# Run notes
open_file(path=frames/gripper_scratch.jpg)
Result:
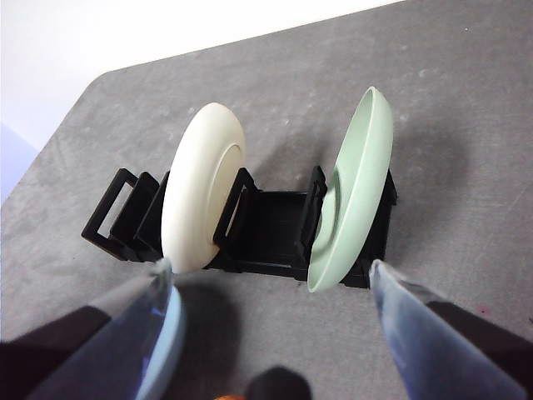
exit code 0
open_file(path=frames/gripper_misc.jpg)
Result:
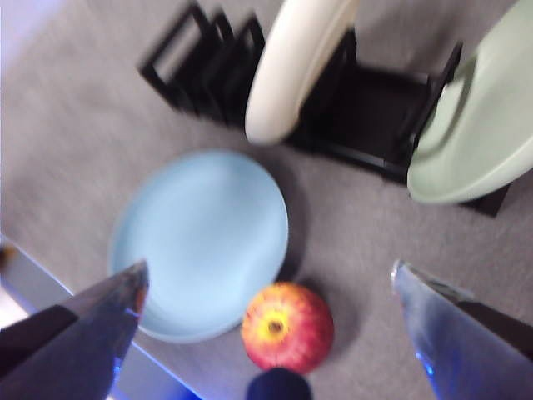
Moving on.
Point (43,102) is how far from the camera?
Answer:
Approx. 607 millimetres
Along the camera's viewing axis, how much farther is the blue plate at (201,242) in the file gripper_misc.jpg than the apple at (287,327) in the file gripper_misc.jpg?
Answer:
Approx. 112 millimetres
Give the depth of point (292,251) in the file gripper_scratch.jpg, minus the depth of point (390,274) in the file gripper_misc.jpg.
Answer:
124 millimetres
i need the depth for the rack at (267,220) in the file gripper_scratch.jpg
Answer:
Approx. 497 millimetres
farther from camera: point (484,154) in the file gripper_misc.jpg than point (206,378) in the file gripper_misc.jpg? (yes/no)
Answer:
No
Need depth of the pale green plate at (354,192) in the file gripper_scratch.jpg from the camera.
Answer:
Approx. 267 millimetres
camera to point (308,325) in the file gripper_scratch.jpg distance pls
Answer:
Approx. 400 millimetres
